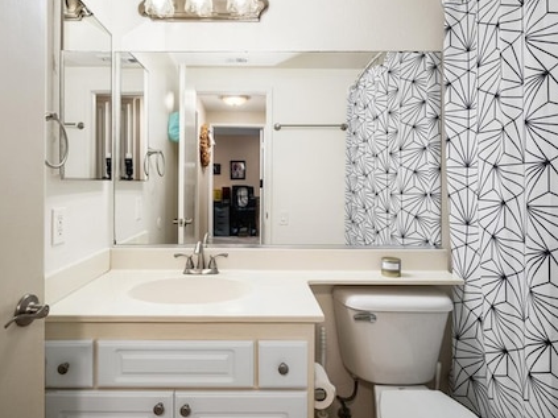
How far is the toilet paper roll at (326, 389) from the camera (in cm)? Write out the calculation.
Edge pixels: (318, 362), (319, 410)
Actual size ≈ 15.9 cm
Size in the image = √((319 − 318)² + (410 − 362)²) = 48 px
Focal length ≈ 340 px
Distance = focal length × actual size ÷ size in the image = 340 × 15.9 ÷ 48 = 112.6 cm
